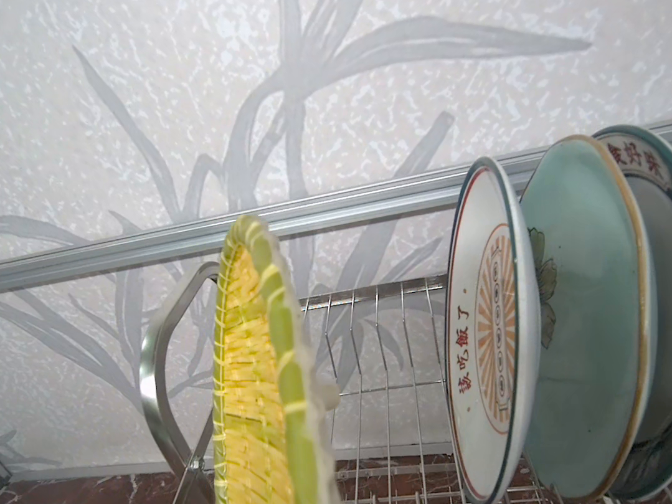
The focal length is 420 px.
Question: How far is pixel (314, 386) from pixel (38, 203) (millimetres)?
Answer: The distance is about 626 mm.

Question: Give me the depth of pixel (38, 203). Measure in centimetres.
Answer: Around 55.7 cm.

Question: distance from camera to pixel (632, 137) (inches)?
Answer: It's roughly 9.0 in from the lens.

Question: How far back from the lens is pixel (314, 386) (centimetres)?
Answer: Maybe 7.1 cm.

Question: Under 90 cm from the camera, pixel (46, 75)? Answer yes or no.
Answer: yes

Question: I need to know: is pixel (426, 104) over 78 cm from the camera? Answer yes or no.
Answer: no

